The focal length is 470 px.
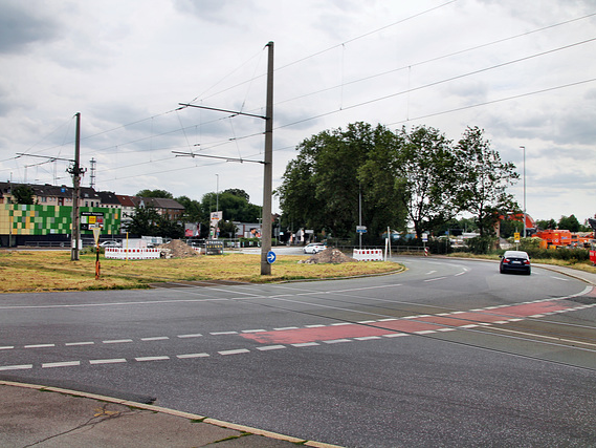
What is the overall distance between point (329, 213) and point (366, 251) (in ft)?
83.5

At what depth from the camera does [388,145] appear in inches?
2507

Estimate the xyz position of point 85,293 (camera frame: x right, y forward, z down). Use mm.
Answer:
(-7328, 16292, 2384)

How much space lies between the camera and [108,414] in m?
4.69

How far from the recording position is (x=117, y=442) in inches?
160

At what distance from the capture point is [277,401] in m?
5.24

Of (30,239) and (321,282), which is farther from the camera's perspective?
(30,239)

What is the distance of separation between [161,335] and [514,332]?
24.0ft

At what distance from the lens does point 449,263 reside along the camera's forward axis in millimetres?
41331

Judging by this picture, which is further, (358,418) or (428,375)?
(428,375)

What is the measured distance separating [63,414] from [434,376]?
4496 millimetres

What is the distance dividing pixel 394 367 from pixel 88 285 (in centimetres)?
1429

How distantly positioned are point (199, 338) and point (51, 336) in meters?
2.67

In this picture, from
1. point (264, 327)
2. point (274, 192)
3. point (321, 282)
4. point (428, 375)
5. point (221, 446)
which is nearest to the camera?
point (221, 446)

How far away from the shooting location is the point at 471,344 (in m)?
8.62

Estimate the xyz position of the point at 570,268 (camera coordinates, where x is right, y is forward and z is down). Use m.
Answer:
(19.70, 33.98, 3.18)

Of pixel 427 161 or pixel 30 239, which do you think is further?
pixel 30 239

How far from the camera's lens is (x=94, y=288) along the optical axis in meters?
17.4

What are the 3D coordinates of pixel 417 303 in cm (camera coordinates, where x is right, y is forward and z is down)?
(372, 1467, 248)

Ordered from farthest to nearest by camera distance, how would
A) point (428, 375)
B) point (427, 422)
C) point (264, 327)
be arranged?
point (264, 327)
point (428, 375)
point (427, 422)

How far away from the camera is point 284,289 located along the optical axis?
19003 millimetres

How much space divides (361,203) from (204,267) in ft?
119

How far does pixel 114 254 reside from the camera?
145ft
